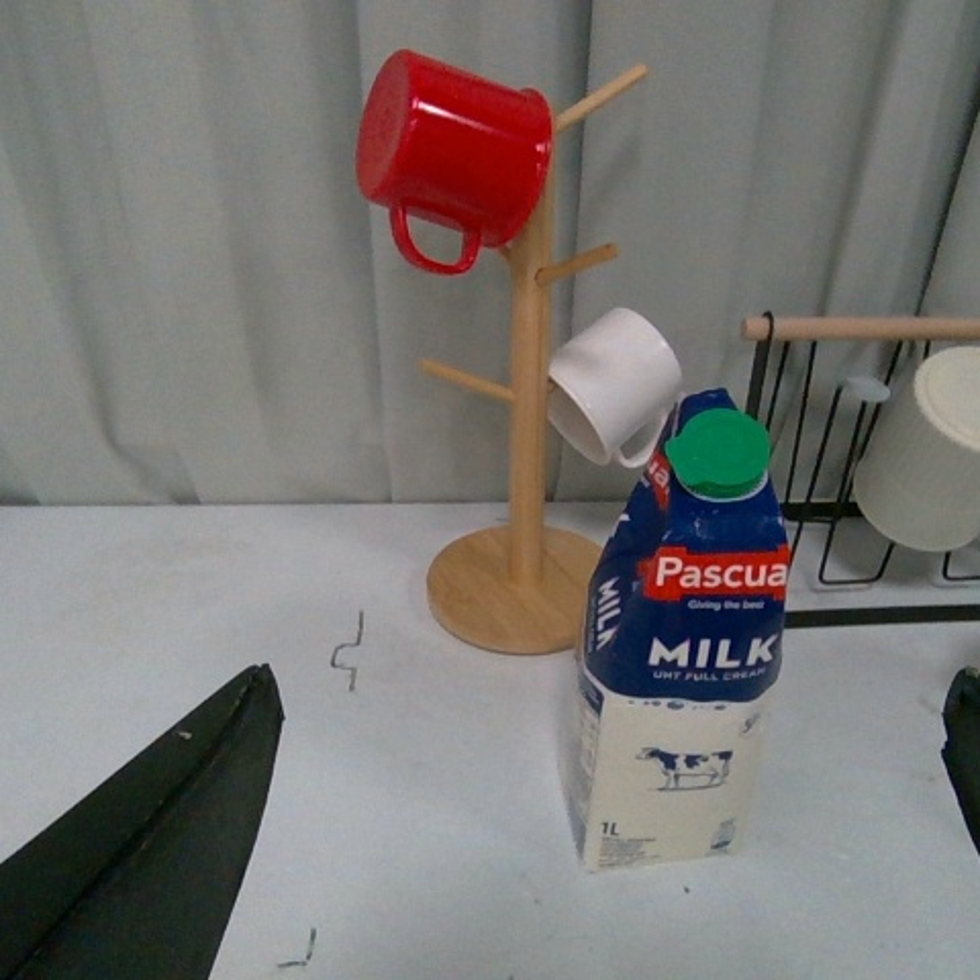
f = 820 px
> In gripper-forward terms, how far away is the milk at (682, 652) from the tips (cm)? Number only.
14.4
> What direction, left or right, puts the gripper in line with the milk at (682, 652)?
right
